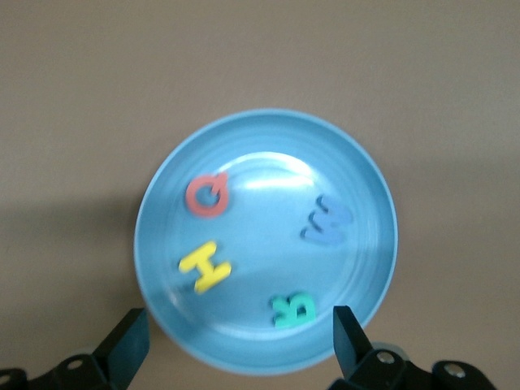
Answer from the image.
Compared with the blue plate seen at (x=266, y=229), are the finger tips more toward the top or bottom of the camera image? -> bottom
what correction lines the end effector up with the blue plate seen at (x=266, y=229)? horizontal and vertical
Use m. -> 0.015 m to the right / 0.023 m up
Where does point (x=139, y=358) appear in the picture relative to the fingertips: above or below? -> below
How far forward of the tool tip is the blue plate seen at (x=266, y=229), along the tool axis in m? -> 0.090 m
